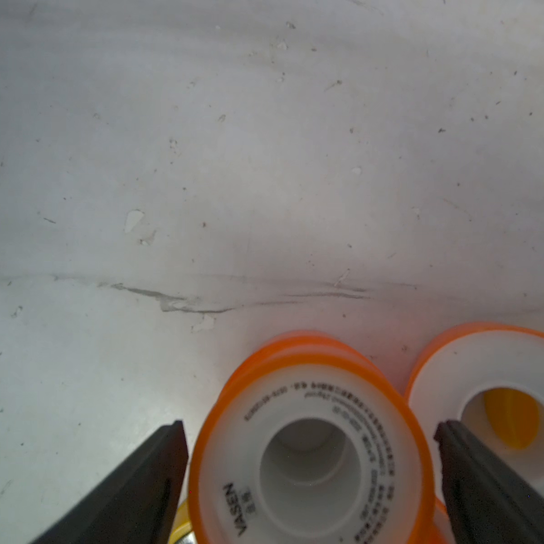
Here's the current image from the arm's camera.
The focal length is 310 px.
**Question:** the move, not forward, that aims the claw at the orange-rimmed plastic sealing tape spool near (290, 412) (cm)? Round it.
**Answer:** left by 1 centimetre and up by 1 centimetre

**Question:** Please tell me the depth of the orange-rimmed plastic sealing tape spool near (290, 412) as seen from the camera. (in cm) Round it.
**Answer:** around 9 centimetres

